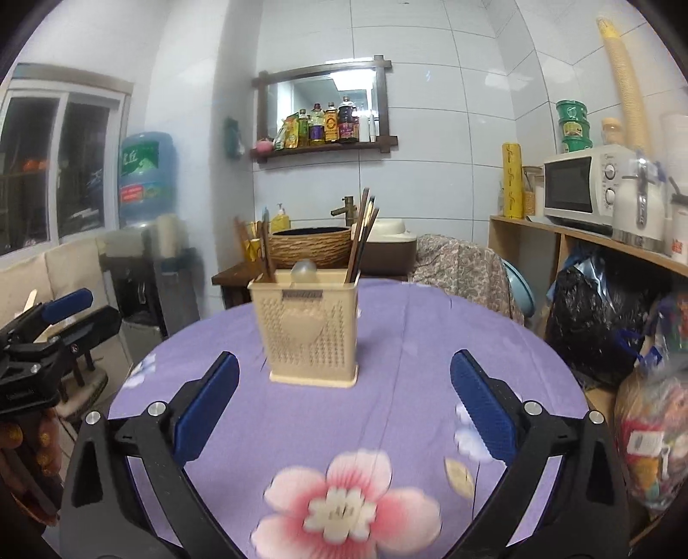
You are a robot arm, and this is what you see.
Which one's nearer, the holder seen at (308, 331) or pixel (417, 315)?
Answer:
the holder seen at (308, 331)
